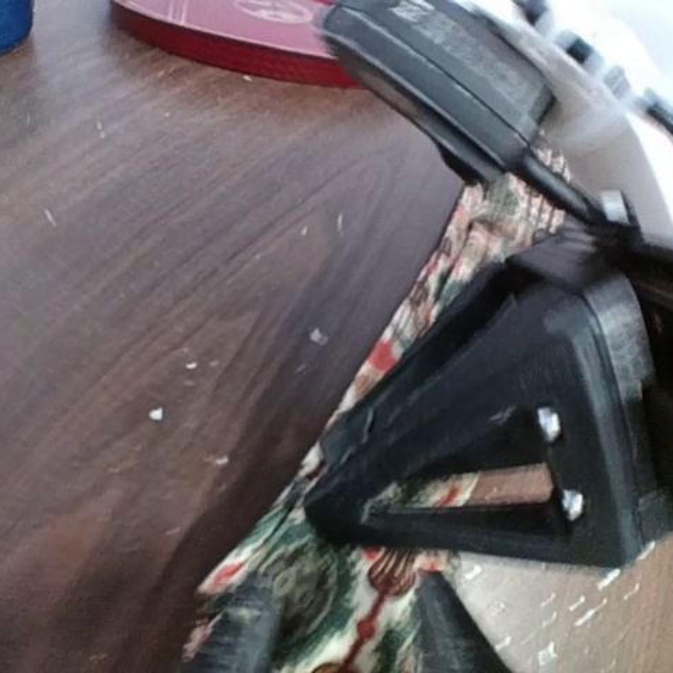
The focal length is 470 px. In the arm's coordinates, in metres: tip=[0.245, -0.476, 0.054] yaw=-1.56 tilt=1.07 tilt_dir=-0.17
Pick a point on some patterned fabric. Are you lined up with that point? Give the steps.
Patterned fabric: pixel (348, 599)
Where the gripper would land if lowered straight down: (307, 601)
Gap right in the image ≈ 0.012 m
Gap up in the image ≈ 0.002 m
Image right, in the arm's axes = (cos(yaw), sin(yaw)) = (cos(-1.56), sin(-1.56)) = (0.011, -1.000)
Image up, in the arm's axes = (-sin(yaw), cos(yaw)) = (1.000, 0.011)
Move = gap right × image right + gap up × image up = 0.012 × (0.011, -1.000) + 0.002 × (1.000, 0.011) = (0.002, -0.012) m
New position = tip + move = (0.245, -0.476) + (0.002, -0.012) = (0.247, -0.488) m
Distance to move = √(0.002² + (-0.012)²) = 0.012 m
Lined up (within 0.02 m)? 0.012 < 0.02, so yes
